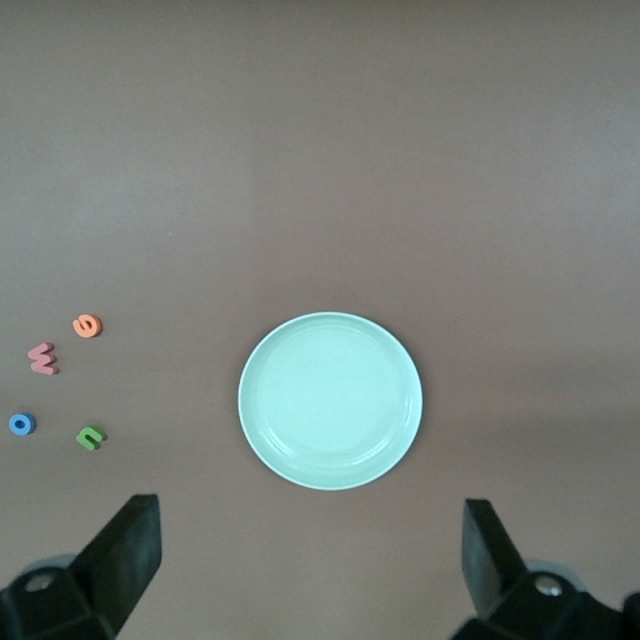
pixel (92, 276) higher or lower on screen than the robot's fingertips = higher
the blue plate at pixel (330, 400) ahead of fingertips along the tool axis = 41 cm
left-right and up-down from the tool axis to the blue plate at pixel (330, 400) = left: 1 cm, down: 8 cm
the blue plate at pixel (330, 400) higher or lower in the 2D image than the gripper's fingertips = higher
